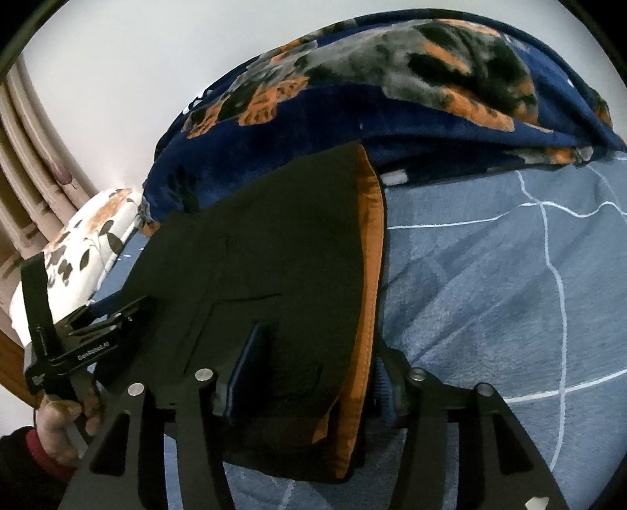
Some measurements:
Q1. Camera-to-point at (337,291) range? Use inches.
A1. around 4.5 inches

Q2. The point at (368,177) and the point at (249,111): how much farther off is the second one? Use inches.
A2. around 1.9 inches

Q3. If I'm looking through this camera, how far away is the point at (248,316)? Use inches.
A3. around 5.3 inches

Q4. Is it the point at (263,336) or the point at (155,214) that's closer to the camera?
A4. the point at (263,336)

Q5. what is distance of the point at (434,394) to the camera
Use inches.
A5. around 2.5 inches

